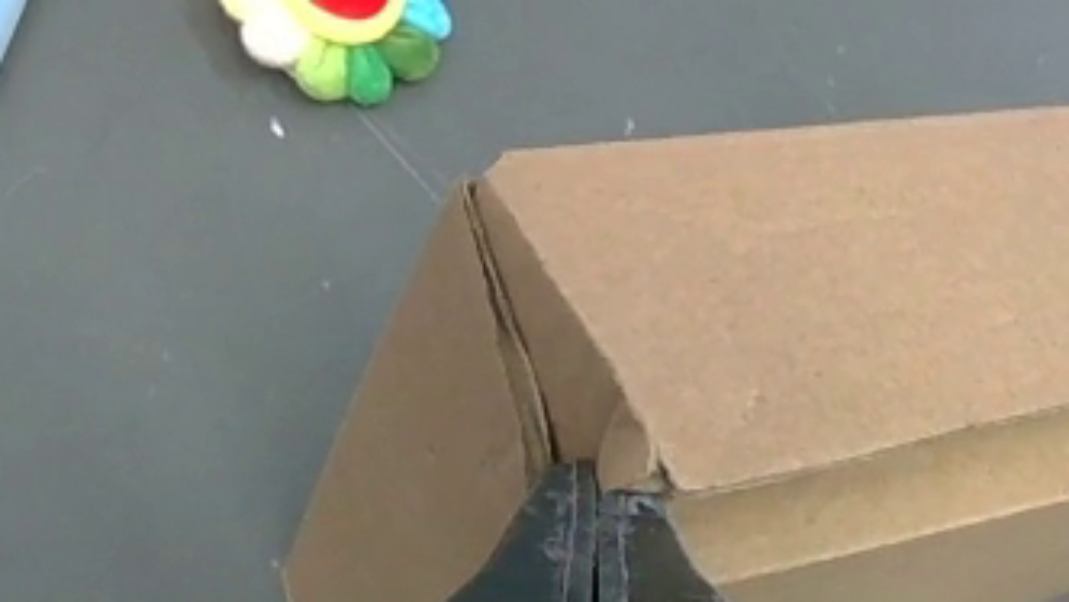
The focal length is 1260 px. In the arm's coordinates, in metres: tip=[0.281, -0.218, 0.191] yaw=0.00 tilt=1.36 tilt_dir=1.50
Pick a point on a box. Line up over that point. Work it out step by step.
Box: at (954, 368)
Where the gripper would land: (597, 498)
Error right in the image ≈ 0.040 m
Error up in the image ≈ 0.016 m
Image right, in the arm's axes = (cos(yaw), sin(yaw)) = (cos(0.00), sin(0.00)) = (1.000, 0.000)
Image up, in the arm's axes = (-sin(yaw), cos(yaw)) = (0.000, 1.000)
Move = error right × image right + error up × image up = 0.040 × (1.000, 0.000) + 0.016 × (0.000, 1.000) = (0.040, 0.016) m
Goal = tip + move = (0.281, -0.218) + (0.040, 0.016) = (0.321, -0.202) m
Length of the move = √(0.040² + 0.016²) = 0.043 m
Lined up before moving (within 0.02 m)? 0.043 ≥ 0.02, so no
